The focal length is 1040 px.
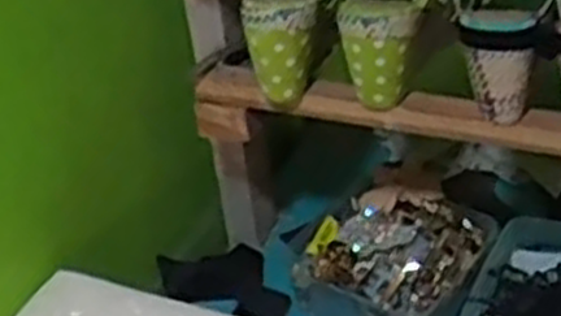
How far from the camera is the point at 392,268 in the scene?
950 millimetres

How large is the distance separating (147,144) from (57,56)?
0.536ft

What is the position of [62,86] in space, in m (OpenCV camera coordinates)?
(-0.183, -0.060, 0.884)

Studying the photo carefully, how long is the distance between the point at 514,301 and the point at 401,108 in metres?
0.205

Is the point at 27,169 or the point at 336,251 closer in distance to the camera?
the point at 27,169

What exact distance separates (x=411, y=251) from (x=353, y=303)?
74 mm

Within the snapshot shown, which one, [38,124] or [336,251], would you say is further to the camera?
[336,251]

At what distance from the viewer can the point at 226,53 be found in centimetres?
95.6

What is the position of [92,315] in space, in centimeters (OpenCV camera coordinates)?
(-14.6, 12.2, 82.0)

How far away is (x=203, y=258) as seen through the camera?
1072 millimetres

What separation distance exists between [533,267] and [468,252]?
0.063 metres

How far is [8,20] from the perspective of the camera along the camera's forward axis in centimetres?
81.5

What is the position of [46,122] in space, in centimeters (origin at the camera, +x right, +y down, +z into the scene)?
(-19.4, -2.9, 87.2)

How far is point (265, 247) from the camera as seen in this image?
1087 mm

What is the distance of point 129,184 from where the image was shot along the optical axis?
3.271ft

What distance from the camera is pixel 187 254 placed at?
1074 mm

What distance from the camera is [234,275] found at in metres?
1.049

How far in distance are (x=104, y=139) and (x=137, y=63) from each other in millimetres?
77

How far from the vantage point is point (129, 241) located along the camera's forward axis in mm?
1001

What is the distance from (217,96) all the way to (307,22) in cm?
12.8
